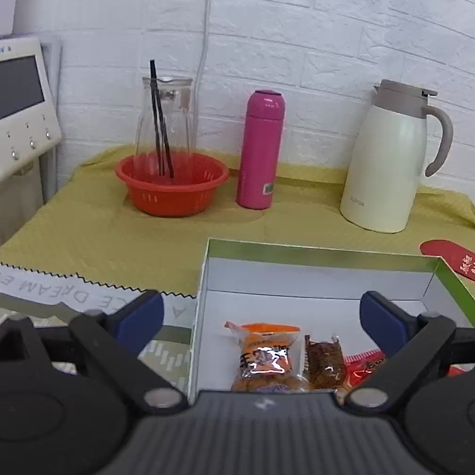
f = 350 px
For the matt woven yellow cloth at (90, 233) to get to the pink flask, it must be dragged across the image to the right.
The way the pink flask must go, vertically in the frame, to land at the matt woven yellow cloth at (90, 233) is down.
